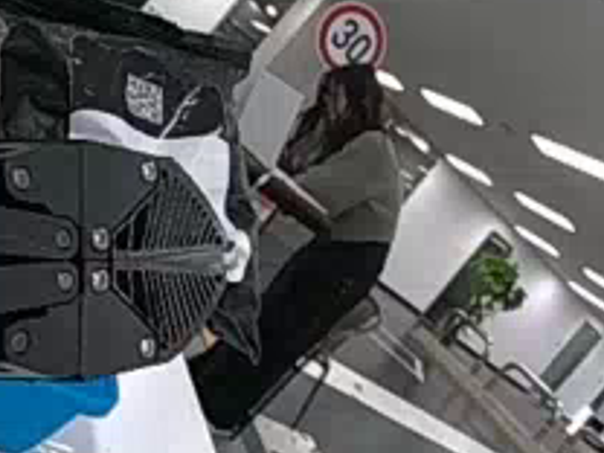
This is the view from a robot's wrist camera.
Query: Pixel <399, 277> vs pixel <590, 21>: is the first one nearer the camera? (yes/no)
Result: No.
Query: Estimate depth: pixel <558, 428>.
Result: Somewhere near 6.33 metres.
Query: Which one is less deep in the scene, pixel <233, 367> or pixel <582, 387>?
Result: Pixel <233, 367> is closer to the camera.
